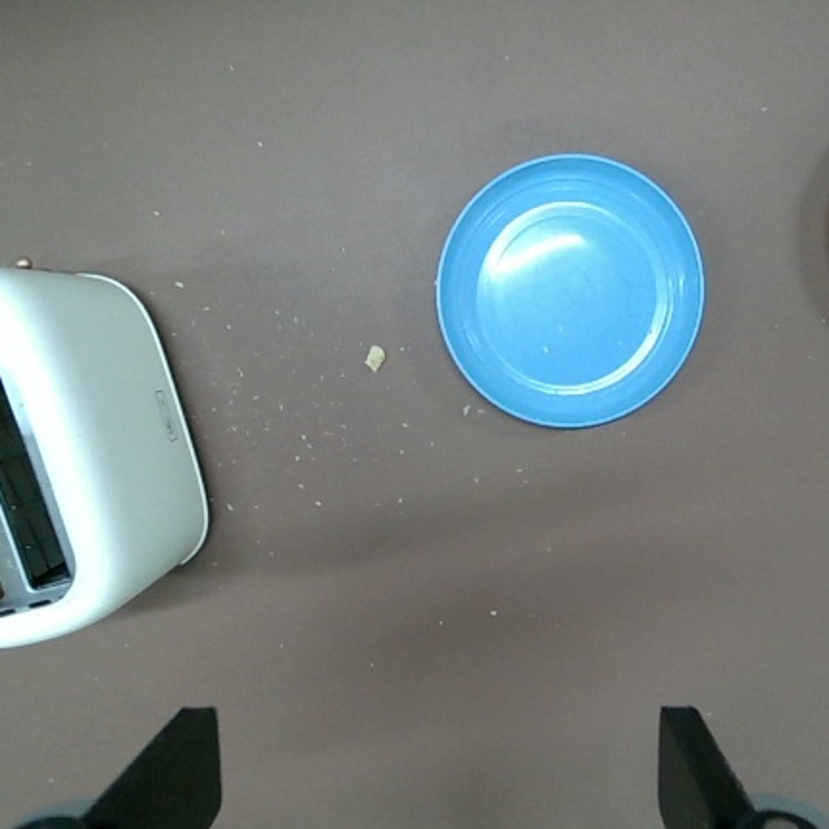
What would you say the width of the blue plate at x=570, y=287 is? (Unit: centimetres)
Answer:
19.8 centimeters wide.
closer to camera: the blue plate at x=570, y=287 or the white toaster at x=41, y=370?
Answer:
The white toaster is nearer the lens.
